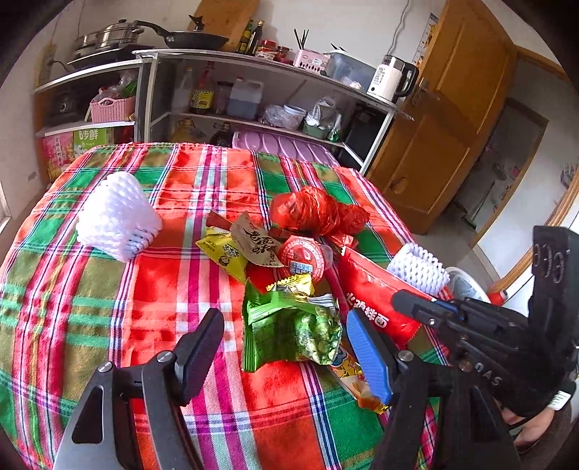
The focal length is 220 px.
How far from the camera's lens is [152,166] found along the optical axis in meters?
0.26

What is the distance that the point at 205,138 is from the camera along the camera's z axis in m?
1.06

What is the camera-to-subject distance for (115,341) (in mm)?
111

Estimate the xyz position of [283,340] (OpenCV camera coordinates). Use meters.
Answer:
(-0.003, 0.056, 0.134)

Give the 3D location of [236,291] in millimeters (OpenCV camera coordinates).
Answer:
(-41, 31, 175)

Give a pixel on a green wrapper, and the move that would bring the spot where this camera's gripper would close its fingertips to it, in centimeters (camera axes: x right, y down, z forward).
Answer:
(290, 325), offset (0.2, 1.1, 0.5)

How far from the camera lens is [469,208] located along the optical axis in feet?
8.46

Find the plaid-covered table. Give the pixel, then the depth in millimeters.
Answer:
(109,307), 124 millimeters

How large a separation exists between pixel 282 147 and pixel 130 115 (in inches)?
28.58

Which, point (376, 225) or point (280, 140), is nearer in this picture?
point (376, 225)

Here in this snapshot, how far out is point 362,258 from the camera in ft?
0.62

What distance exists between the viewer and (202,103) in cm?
86.1

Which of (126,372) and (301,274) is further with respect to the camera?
(301,274)

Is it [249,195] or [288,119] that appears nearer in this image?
[249,195]

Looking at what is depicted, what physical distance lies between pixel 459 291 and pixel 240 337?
57.8 centimetres

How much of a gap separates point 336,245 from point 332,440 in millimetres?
199

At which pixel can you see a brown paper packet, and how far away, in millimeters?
[255,244], 201 millimeters

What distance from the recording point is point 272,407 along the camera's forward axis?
4.70 inches

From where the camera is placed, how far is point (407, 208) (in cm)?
133.9

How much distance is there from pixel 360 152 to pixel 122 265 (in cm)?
120.3

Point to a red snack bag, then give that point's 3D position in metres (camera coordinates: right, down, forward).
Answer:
[373, 300], at (0.076, 0.042, 0.182)
